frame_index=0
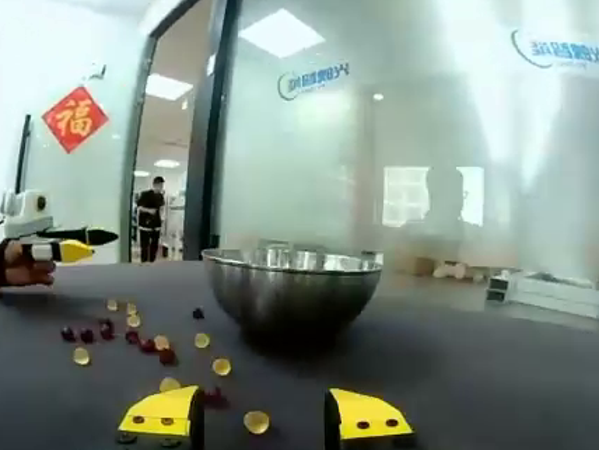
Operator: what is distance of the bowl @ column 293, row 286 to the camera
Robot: About 24 centimetres.
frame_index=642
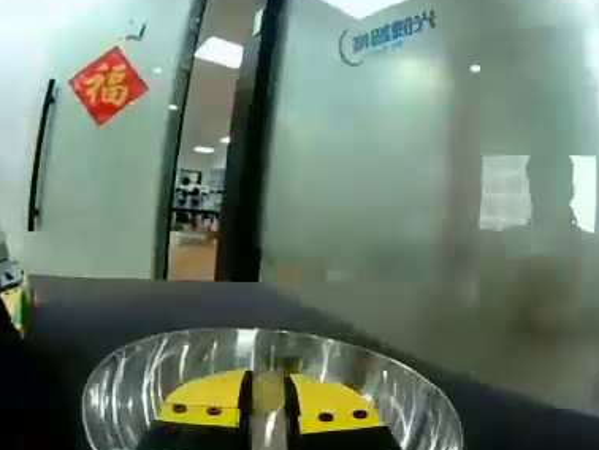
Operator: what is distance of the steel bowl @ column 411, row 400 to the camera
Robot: About 19 centimetres.
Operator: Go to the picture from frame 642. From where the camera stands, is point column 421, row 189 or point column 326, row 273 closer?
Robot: Point column 421, row 189.
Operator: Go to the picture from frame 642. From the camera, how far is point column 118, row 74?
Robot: About 153 centimetres.
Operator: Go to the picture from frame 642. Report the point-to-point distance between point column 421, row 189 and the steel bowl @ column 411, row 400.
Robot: About 38 centimetres.
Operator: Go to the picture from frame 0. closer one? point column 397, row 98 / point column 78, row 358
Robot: Point column 78, row 358.
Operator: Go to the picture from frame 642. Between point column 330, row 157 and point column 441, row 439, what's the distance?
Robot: About 60 centimetres.
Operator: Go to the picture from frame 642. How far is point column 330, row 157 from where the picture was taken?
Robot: About 68 centimetres.
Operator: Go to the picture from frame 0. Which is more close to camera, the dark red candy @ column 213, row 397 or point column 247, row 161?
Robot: The dark red candy @ column 213, row 397.
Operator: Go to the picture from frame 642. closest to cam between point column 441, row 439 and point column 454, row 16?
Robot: Point column 441, row 439.
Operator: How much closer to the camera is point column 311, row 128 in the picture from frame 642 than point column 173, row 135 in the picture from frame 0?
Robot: 108 centimetres.
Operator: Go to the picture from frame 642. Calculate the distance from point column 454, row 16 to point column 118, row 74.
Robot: About 176 centimetres.
